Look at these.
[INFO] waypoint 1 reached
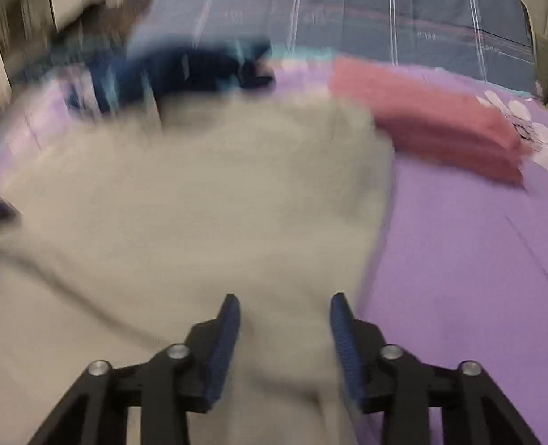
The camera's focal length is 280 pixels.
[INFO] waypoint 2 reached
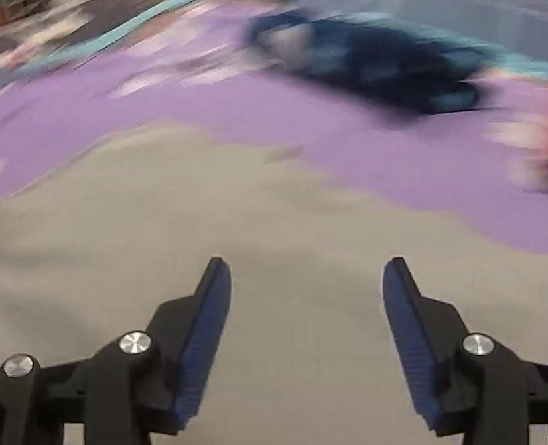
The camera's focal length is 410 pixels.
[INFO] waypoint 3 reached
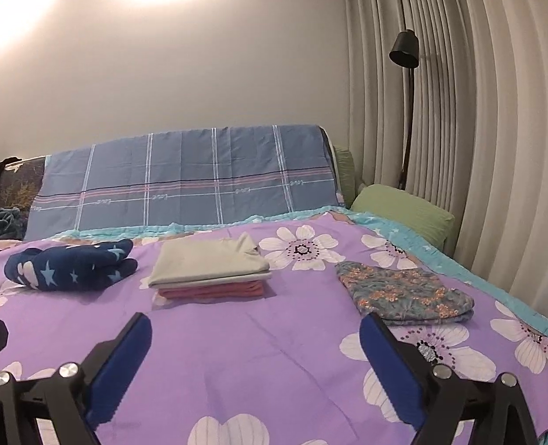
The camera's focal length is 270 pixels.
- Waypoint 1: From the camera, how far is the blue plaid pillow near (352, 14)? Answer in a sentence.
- The camera sees the blue plaid pillow near (352, 14) at a depth of 64.7 cm.
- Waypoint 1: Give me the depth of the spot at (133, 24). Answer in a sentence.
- The spot at (133, 24) has a depth from the camera of 81.5 cm.
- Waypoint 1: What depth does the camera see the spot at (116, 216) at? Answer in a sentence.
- The estimated depth of the spot at (116, 216) from the camera is 18.8 cm.
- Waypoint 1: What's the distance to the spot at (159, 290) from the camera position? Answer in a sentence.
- Measured from the camera, the spot at (159, 290) is 14.2 cm away.
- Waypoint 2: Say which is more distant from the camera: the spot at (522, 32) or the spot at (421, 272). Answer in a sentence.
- When the spot at (522, 32) and the spot at (421, 272) are compared by camera distance, the farther is the spot at (522, 32).
